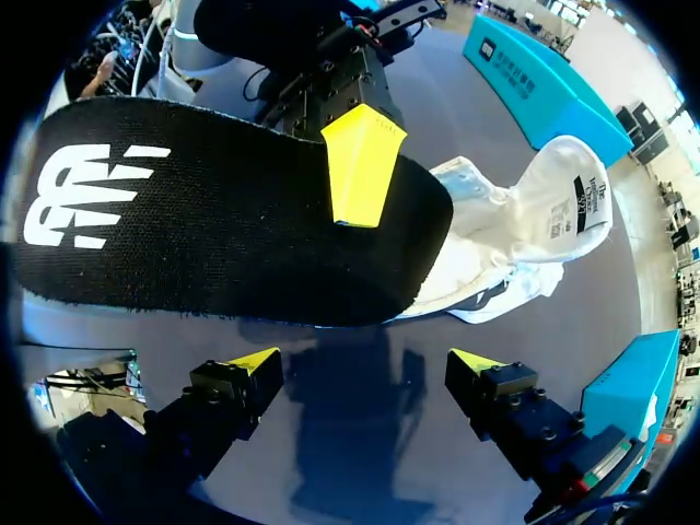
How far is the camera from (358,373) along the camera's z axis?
0.658ft

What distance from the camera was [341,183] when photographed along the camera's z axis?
68 mm

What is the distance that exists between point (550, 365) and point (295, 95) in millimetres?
365

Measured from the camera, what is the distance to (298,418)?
18.7 centimetres

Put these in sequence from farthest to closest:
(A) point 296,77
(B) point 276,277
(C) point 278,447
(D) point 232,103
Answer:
(D) point 232,103 → (C) point 278,447 → (A) point 296,77 → (B) point 276,277

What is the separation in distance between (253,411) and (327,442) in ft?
0.540

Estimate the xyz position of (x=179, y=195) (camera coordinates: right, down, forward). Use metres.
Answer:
(-0.046, -0.018, 0.041)

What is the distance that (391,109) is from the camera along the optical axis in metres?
0.066

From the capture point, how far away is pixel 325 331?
20.8cm

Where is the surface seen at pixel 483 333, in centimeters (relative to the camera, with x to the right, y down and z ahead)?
(12.4, 6.7, 21.2)

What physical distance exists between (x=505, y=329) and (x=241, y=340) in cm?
28.1

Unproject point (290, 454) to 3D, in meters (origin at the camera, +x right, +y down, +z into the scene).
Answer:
(-0.079, 0.196, 0.175)

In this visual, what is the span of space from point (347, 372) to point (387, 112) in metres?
0.204

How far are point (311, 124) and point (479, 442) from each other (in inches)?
12.45

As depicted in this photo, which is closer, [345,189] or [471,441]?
[345,189]

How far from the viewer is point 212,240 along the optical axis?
4.9 cm

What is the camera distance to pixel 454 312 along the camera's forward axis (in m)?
0.204

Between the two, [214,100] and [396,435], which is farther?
[214,100]

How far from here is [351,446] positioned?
182 millimetres

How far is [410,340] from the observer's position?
0.686 ft

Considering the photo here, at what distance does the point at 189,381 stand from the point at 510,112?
2.153 feet

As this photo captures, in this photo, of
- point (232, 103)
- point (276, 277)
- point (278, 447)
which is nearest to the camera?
point (276, 277)

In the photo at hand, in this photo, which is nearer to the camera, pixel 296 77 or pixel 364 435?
pixel 296 77
